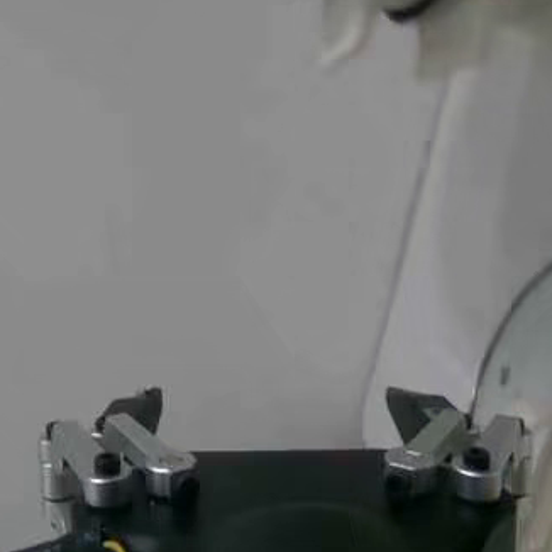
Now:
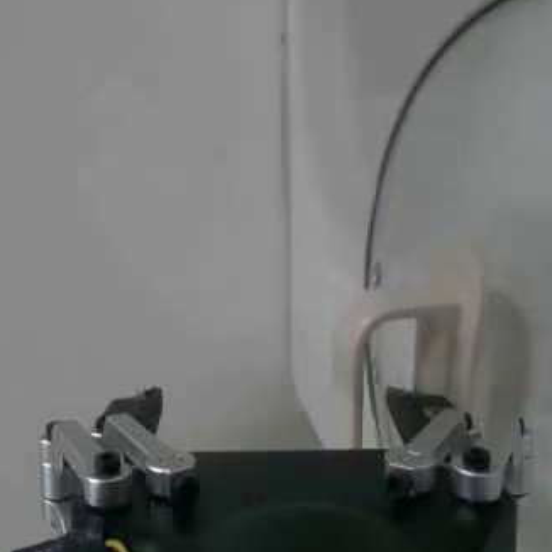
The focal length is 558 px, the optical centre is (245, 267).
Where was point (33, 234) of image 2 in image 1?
[183, 252]
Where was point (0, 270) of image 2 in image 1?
[148, 274]
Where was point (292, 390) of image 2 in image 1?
[353, 433]
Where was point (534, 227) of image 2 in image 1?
out of view
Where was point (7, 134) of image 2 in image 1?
[188, 168]
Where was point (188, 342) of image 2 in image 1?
[280, 372]
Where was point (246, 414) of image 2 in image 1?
[310, 443]
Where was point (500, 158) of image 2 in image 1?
out of view
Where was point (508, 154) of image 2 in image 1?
out of view
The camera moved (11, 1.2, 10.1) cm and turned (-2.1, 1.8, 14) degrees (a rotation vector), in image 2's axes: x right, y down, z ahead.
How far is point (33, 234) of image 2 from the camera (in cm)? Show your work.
Same point in image 1: (183, 252)
Lens distortion: small
Without the rotation = (183, 252) rotated by (2.1, -1.8, -14) degrees = (161, 249)
Parallax in x = 161 − 33 = 128 px
Pixels from centre = 161 − 245 = -84 px
Depth = (focal length × move right − pixels from centre × move ahead) / parallax = (558 × 11 − (-84) × 10.1) / 128 = (6138 − (-848.4)) / 128 = 6986.4 / 128 = 54.6 cm
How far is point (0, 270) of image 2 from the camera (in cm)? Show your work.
Same point in image 1: (148, 274)
Lens distortion: small
Without the rotation = (148, 274) rotated by (2.1, -1.8, -14) degrees = (132, 279)
Parallax in x = 132 − 0 = 132 px
Pixels from centre = 132 − 245 = -113 px
Depth = (focal length × move right − pixels from centre × move ahead) / parallax = (558 × 11 − (-113) × 10.1) / 132 = (6138 − (-1141.3)) / 132 = 7279.3 / 132 = 55.1 cm
